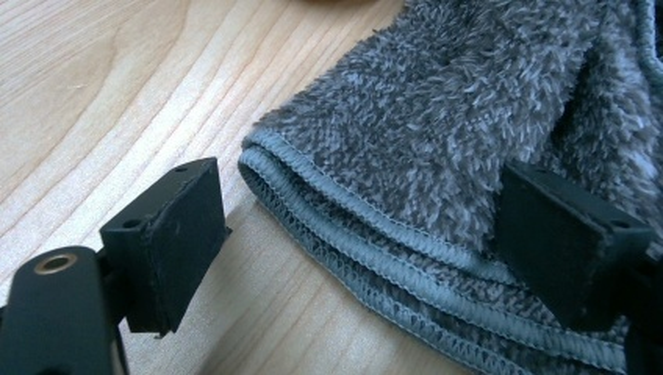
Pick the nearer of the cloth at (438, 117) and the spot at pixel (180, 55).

cloth at (438, 117)

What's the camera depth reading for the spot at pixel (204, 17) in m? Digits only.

0.141

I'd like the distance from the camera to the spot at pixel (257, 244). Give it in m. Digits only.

0.109

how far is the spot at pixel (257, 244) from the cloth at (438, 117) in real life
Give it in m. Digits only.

0.068

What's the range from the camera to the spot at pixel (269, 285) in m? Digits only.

0.105

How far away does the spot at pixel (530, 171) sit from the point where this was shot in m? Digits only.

0.084

